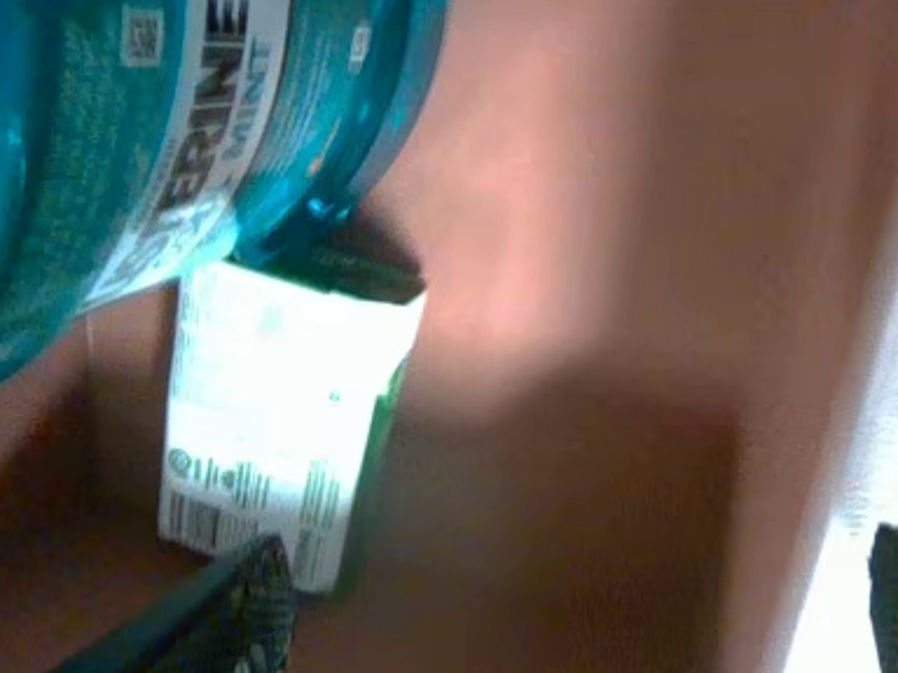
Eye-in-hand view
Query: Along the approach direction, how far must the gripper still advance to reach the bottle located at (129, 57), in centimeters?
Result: 1.2 cm.
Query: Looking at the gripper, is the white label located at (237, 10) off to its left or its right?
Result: Left.
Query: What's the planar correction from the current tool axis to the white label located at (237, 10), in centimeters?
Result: Left: 4.2 cm and up: 6.5 cm.
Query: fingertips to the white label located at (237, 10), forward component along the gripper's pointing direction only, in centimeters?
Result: 3.2 cm.
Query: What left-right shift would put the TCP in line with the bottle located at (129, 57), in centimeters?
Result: Left: 4.6 cm.
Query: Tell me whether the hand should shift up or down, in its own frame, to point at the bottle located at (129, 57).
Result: Up.
